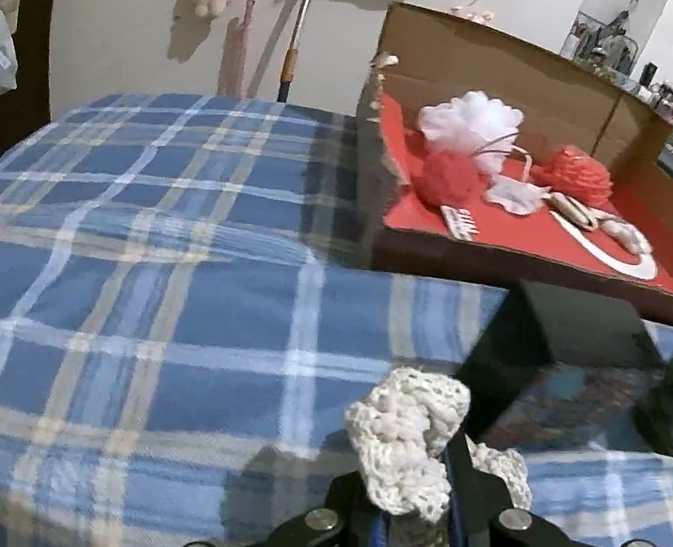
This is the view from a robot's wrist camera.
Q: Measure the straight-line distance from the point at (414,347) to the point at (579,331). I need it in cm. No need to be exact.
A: 8 cm
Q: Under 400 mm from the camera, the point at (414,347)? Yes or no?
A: yes
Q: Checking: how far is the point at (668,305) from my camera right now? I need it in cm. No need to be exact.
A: 23 cm
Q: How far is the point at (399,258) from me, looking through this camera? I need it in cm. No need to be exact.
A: 22 cm
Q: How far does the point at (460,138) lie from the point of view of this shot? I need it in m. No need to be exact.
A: 0.34 m
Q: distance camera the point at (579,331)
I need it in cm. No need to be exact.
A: 13 cm
